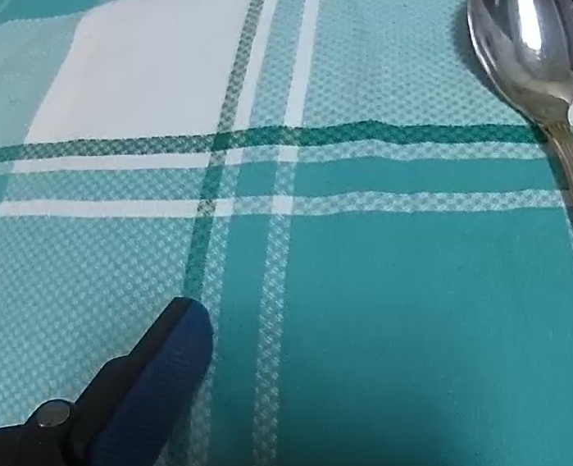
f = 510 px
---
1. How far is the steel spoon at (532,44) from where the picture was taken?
12.7 cm
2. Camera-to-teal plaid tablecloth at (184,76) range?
16.5 cm
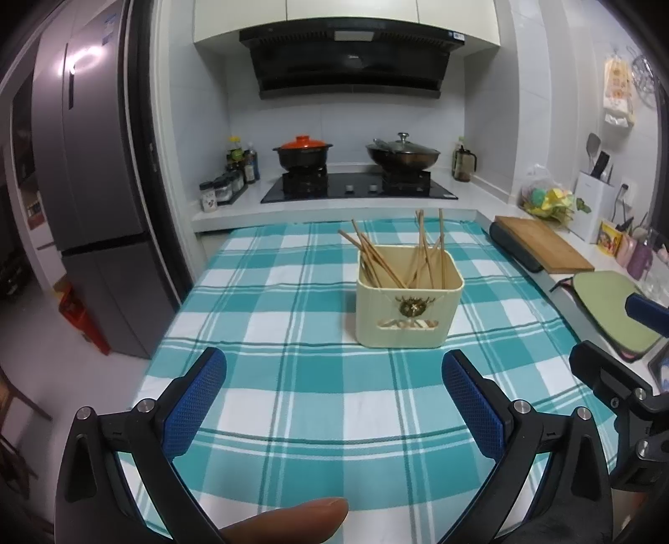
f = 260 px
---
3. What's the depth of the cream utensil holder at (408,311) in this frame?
35.5 cm
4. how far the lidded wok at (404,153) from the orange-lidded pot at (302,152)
38.6 cm
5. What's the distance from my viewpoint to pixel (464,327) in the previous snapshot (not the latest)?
10.9 cm
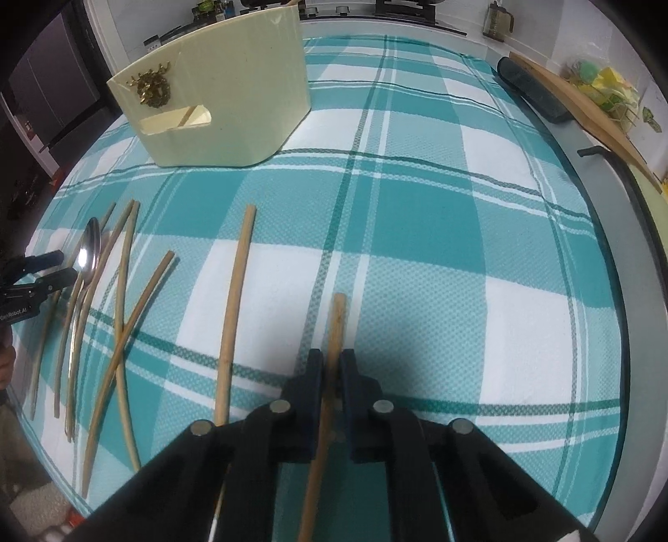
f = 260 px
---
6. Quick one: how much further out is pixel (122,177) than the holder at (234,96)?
8.8 cm
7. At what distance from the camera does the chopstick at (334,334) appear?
13.0 cm
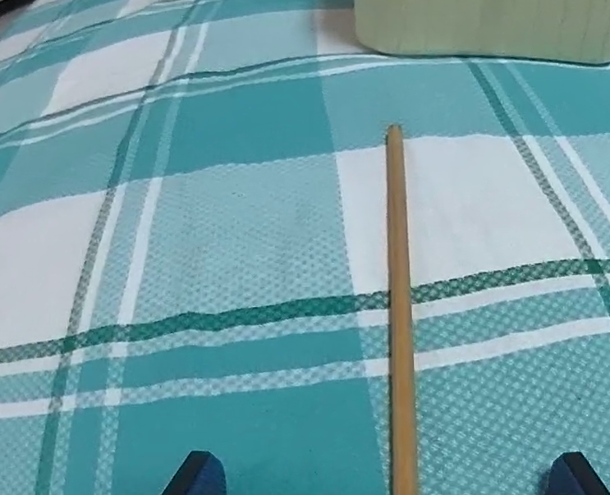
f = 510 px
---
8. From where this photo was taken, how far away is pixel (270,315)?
14.9 cm
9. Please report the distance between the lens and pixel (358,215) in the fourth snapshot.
17.5 cm
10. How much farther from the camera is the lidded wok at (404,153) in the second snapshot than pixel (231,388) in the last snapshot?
72.6 cm
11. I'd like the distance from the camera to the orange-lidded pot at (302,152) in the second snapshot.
91.4 cm
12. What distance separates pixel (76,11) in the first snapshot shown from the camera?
20.0 cm
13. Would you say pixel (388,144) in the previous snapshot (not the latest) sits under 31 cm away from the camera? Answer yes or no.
Yes
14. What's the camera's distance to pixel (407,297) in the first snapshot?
11.5 cm
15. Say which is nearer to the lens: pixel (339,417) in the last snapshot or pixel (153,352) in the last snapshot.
Pixel (339,417) in the last snapshot
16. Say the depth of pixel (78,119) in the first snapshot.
16.5 cm
